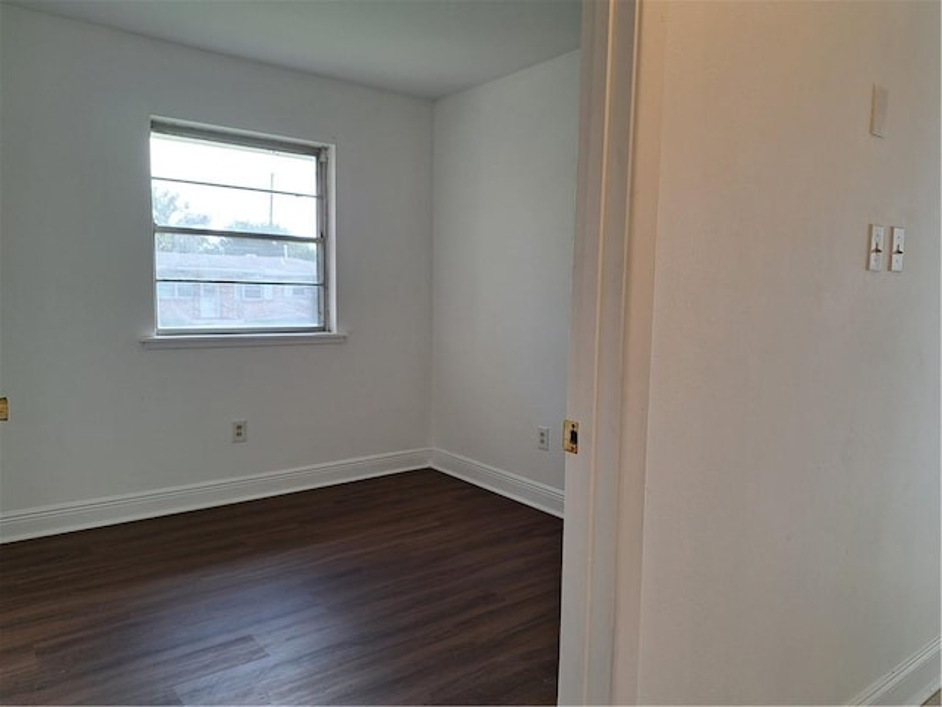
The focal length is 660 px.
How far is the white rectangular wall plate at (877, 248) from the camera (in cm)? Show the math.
Opposite edges: (878, 225), (874, 271)
Real span: about 11.4 cm
Span in pixels = sqrt((878 - 874)^2 + (271 - 225)^2) = 46 px
Distance = focal length * real span / span in pixels = 660 * 11.4 / 46 = 163.6 cm
